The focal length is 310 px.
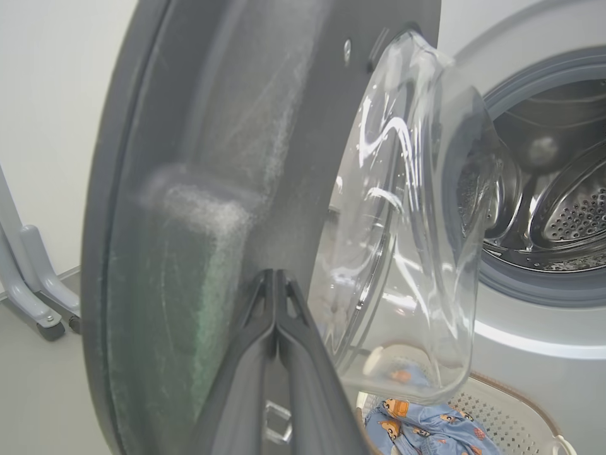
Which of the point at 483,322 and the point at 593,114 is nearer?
the point at 483,322

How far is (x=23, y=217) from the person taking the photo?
69.6cm

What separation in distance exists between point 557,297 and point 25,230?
3.597 ft

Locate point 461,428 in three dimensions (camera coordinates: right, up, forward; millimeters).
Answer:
(267, -338, 530)

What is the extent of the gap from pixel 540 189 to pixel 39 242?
1.214 m

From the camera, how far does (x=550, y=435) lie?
48.1 cm

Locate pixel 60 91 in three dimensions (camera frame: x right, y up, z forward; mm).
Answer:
(-573, 324, 680)

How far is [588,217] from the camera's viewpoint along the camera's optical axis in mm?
702

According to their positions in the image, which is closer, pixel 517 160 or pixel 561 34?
pixel 561 34

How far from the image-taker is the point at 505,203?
2.546 ft

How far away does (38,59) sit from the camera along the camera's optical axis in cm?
62.7

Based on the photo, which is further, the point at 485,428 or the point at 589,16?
the point at 485,428

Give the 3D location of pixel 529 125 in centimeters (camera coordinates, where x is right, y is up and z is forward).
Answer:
(46.2, 20.8, 68.5)

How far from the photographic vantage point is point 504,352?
527 millimetres

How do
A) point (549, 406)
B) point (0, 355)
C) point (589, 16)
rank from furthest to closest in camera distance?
1. point (0, 355)
2. point (549, 406)
3. point (589, 16)

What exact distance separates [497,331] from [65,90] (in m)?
1.028

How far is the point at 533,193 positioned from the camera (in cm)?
74.7

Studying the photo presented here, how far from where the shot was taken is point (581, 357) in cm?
47.9

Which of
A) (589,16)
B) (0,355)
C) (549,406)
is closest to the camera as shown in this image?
(589,16)

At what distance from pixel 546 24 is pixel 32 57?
907mm

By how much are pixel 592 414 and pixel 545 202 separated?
1.419ft

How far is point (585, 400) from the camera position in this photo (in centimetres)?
49.3

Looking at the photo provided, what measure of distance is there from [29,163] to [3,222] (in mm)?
160
